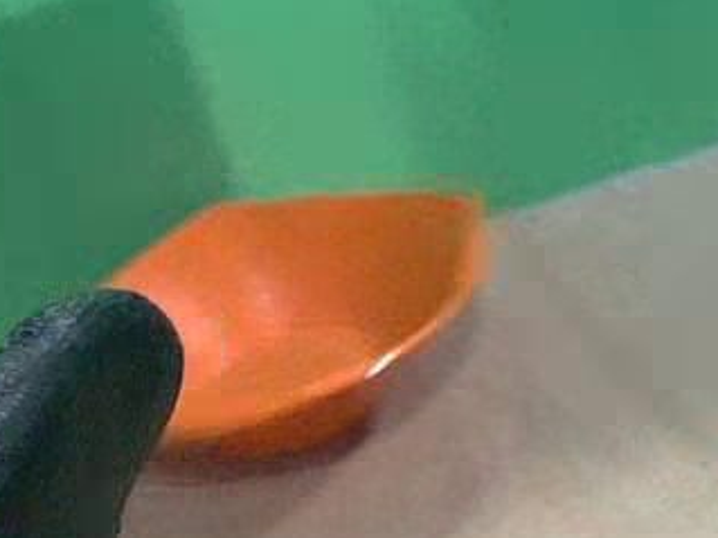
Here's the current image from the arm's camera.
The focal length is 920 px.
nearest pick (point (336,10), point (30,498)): point (30,498)
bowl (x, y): (300,305)
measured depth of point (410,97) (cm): 48.7
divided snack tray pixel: Divided snack tray not found
